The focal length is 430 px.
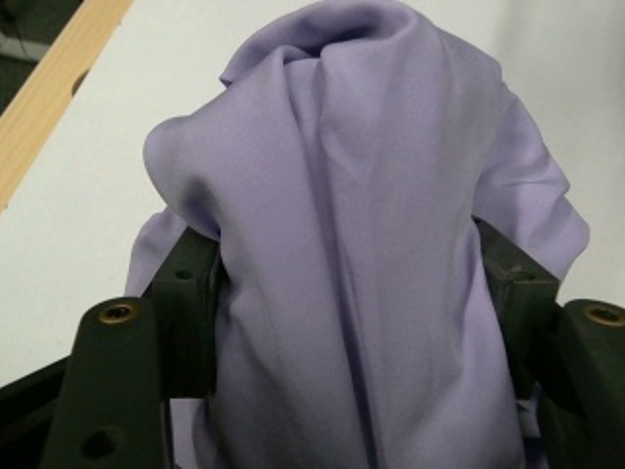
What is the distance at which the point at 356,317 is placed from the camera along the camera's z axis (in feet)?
0.24

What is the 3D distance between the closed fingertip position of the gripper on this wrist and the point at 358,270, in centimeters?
4.1

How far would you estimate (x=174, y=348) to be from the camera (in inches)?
3.14

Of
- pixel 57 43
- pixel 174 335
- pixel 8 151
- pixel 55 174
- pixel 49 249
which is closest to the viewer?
pixel 174 335

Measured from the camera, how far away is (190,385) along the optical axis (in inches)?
3.17

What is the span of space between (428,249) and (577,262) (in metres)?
0.22

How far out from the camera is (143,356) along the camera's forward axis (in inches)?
2.40

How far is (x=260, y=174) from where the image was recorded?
77 mm

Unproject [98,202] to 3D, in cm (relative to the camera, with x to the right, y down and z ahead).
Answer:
(-16.1, -2.4, 31.5)

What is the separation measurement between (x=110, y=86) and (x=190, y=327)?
0.36 m

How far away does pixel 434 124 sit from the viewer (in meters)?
0.08

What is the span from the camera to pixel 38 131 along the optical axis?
1.242 feet

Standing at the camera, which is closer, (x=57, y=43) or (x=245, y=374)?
(x=245, y=374)

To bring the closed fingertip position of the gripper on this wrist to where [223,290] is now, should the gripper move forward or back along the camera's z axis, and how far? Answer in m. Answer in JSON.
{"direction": "back", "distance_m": 0.029}

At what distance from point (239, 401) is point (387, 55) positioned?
6.9cm

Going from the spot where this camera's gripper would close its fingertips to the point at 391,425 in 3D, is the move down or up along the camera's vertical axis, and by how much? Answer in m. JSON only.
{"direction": "down", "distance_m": 0.025}

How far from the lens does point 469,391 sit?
7.5cm

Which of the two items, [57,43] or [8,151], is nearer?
[8,151]

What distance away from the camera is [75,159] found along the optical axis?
13.24 inches

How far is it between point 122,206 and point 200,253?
0.833ft

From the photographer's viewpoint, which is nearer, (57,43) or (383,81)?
(383,81)

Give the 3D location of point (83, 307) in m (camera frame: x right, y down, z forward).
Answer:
(-0.154, 0.049, 0.279)

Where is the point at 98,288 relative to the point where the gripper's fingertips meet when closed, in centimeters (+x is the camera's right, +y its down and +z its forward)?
(-15.2, 2.9, 17.0)

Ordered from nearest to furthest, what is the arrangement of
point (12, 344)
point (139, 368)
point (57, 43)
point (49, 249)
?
point (139, 368) → point (12, 344) → point (49, 249) → point (57, 43)

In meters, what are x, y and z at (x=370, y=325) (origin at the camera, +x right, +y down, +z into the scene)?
(0.010, 0.015, 0.072)
